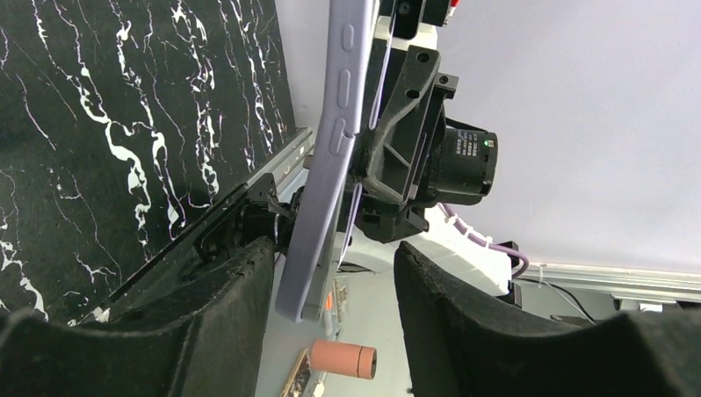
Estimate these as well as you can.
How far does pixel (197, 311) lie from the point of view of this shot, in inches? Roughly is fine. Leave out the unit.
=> 3
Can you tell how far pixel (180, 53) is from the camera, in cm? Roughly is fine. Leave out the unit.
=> 40
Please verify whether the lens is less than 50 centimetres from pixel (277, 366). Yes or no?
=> No.
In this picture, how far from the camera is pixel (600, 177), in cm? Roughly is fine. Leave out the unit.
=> 65
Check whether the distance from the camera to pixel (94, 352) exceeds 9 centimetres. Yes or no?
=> No.
